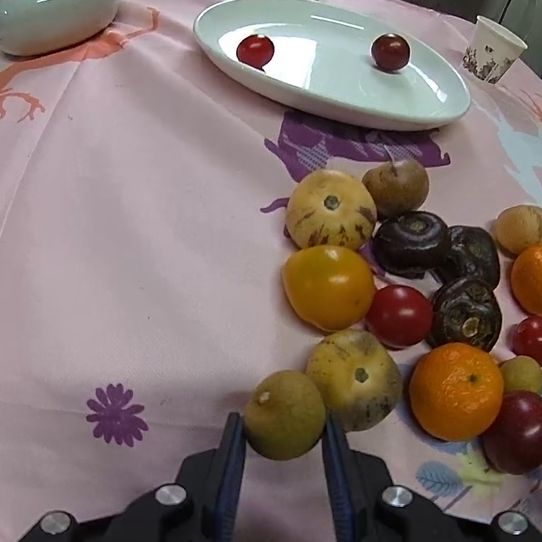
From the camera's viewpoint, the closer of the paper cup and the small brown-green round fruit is the small brown-green round fruit.
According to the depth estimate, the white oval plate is thirty centimetres from the camera.
